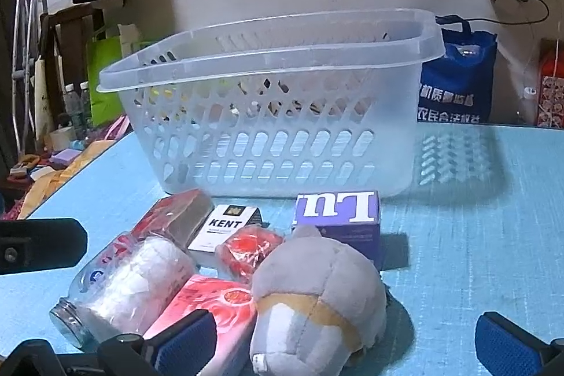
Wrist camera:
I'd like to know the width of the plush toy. 0.075 meters
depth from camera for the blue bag 0.900 meters
